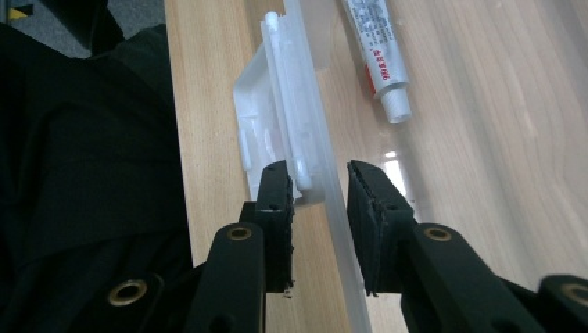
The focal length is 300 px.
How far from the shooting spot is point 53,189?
0.195 metres

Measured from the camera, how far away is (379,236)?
74 millimetres

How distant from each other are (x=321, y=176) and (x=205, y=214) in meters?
0.131

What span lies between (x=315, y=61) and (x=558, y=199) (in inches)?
6.55

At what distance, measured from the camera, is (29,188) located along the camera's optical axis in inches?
7.73

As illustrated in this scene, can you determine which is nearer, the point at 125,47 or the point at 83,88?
the point at 83,88

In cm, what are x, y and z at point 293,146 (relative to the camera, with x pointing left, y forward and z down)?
(0.0, 7.8, -0.5)

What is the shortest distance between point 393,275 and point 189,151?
16.1 centimetres

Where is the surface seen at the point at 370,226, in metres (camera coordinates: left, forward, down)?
(-0.020, 0.078, 0.016)

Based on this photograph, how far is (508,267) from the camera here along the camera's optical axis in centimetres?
16.6

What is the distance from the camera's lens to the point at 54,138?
206 millimetres

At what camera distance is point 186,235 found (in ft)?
0.784

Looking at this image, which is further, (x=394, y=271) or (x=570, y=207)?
(x=570, y=207)

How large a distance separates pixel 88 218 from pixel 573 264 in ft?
0.946

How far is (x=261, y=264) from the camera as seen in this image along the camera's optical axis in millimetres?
60

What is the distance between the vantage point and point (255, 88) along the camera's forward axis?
5.37 inches

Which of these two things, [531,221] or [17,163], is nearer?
[531,221]

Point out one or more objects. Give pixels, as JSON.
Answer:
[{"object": "white latch", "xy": [268, 104]}]
